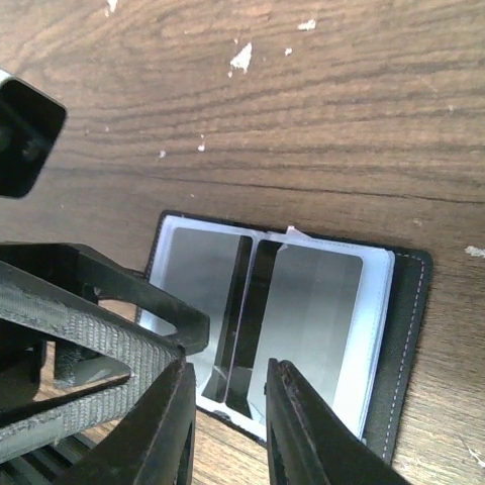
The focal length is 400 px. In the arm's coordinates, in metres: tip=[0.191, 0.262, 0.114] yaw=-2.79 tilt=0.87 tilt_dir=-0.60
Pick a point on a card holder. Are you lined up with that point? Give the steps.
Card holder: at (222, 388)
Spot straight below the gripper: (350, 364)
Error right in the image ≈ -0.066 m
Error up in the image ≈ -0.014 m
Image right, in the arm's axes = (cos(yaw), sin(yaw)) = (cos(-2.79), sin(-2.79)) = (-0.939, -0.344)
Image up, in the arm's axes = (-sin(yaw), cos(yaw)) = (0.344, -0.939)
Move = error right × image right + error up × image up = -0.066 × (-0.939, -0.344) + (-0.014) × (0.344, -0.939) = (0.057, 0.036) m
Target = tip + move = (0.191, 0.262) + (0.057, 0.036) = (0.248, 0.298) m
Length of the move = √(0.057² + 0.036²) = 0.067 m
Lined up (within 0.02 m)? 0.067 ≥ 0.02, so no
